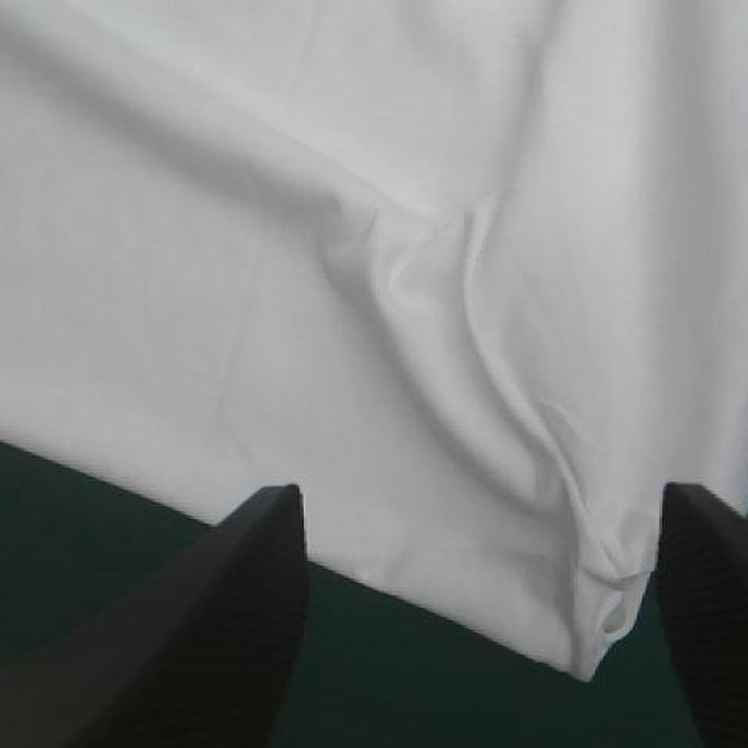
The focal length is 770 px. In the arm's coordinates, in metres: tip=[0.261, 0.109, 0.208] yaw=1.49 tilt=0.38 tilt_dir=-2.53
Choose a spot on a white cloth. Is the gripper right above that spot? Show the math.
White cloth: pixel (418, 261)
Where the gripper would land: (568, 411)
Offset right in the picture ~ -0.051 m
Offset up in the picture ~ 0.047 m
Picture right, in the arm's axes = (cos(yaw), sin(yaw)) = (cos(1.49), sin(1.49)) = (0.081, 0.997)
Picture up, in the arm's axes = (-sin(yaw), cos(yaw)) = (-0.997, 0.081)
Move = offset right * picture right + offset up * picture up = -0.051 * (0.081, 0.997) + 0.047 * (-0.997, 0.081) = (-0.051, -0.047) m
New position = tip + move = (0.261, 0.109) + (-0.051, -0.047) = (0.210, 0.062) m
Distance to move = sqrt((-0.051)**2 + (-0.047)**2) = 0.069 m
Lined up (within 0.02 m)? 0.069 >= 0.02, so no
